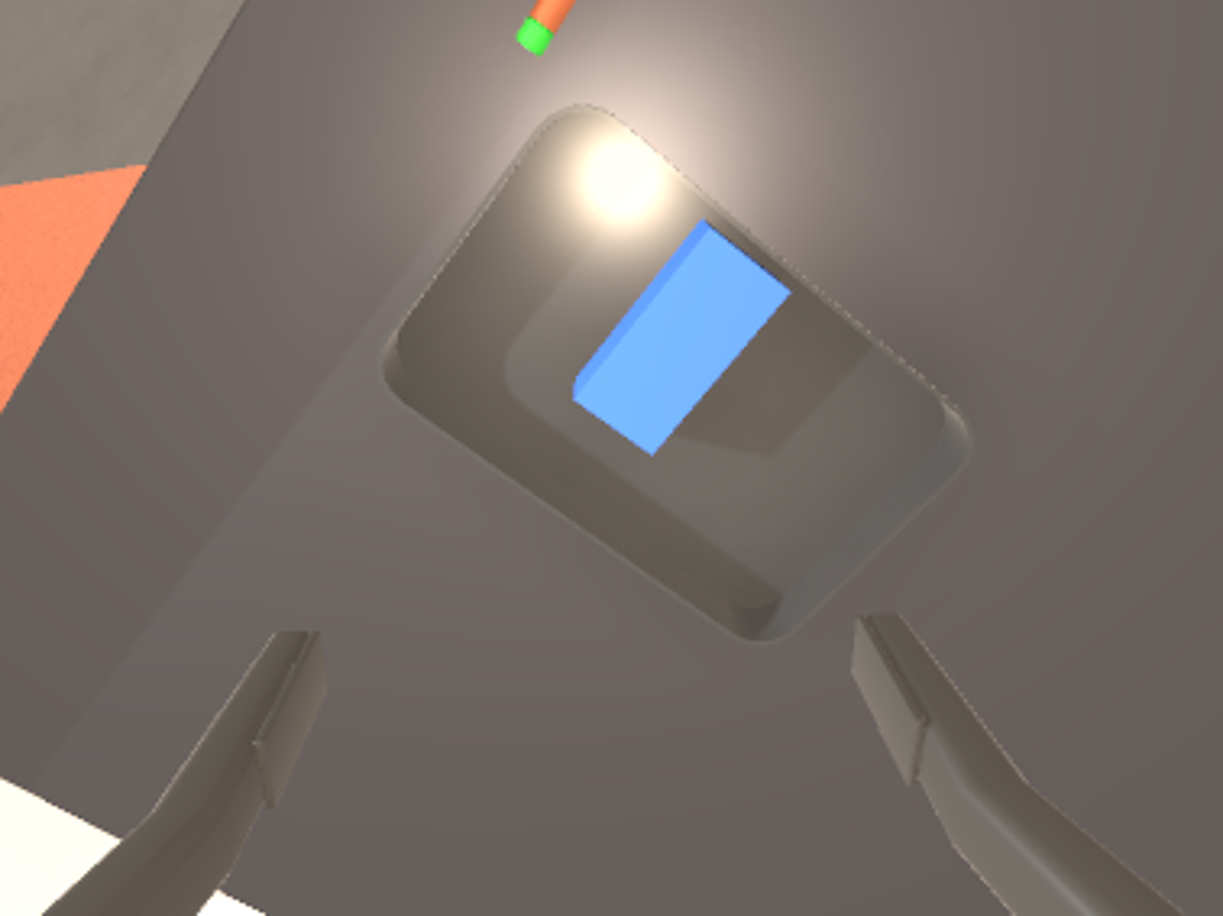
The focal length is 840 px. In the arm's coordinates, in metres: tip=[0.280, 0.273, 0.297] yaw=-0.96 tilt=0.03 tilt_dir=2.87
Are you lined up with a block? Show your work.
Block: pixel (677, 338)
Going straight down, the gripper lands at: (598, 283)
Gap right in the image ≈ 0.029 m
Gap up in the image ≈ -0.015 m
Image right, in the arm's axes = (cos(yaw), sin(yaw)) = (cos(-0.96), sin(-0.96)) = (0.574, -0.819)
Image up, in the arm's axes = (-sin(yaw), cos(yaw)) = (0.819, 0.574)
Move = gap right × image right + gap up × image up = 0.029 × (0.574, -0.819) + (-0.015) × (0.819, 0.574) = (0.004, -0.032) m
Goal = tip + move = (0.280, 0.273) + (0.004, -0.032) = (0.284, 0.241) m
Distance to move = √(0.004² + (-0.032)²) = 0.032 m
Lined up (within 0.02 m)? 0.032 ≥ 0.02, so no
